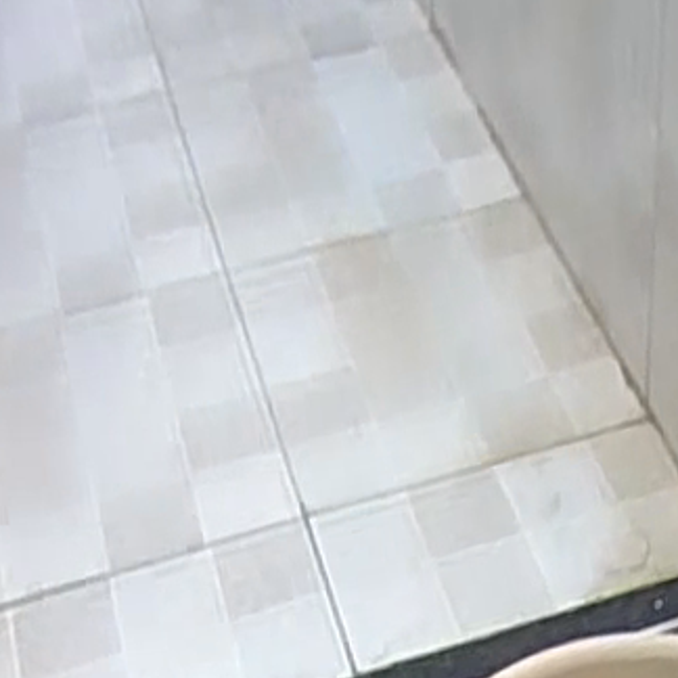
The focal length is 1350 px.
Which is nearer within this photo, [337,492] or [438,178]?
[337,492]

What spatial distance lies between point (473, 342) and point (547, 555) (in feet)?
0.872

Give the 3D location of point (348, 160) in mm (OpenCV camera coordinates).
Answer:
(12, -175, 1377)

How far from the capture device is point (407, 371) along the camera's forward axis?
3.843 feet

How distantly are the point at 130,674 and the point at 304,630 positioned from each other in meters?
0.125

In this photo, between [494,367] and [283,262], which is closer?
[494,367]

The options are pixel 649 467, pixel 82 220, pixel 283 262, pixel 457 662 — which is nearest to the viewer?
pixel 457 662

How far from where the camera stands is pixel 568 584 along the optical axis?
947mm

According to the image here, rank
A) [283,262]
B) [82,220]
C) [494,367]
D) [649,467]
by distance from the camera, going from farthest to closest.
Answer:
[82,220], [283,262], [494,367], [649,467]

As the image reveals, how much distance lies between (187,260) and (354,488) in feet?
1.082

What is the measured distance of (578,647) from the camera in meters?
0.806

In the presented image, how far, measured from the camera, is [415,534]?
1009 millimetres

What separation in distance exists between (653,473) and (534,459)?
0.314ft

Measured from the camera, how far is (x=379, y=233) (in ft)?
4.314

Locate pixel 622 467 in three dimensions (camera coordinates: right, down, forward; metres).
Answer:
(0.221, 0.100, 1.036)

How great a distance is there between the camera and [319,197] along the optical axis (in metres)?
1.341

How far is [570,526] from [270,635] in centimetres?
23.6

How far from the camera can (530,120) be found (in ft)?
4.484

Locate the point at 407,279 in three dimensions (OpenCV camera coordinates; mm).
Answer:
(64, -54, 1263)

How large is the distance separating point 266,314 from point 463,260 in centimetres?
19.5

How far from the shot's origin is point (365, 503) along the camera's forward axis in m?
1.042

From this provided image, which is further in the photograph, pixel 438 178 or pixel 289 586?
pixel 438 178

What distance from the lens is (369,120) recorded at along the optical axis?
141.0 cm
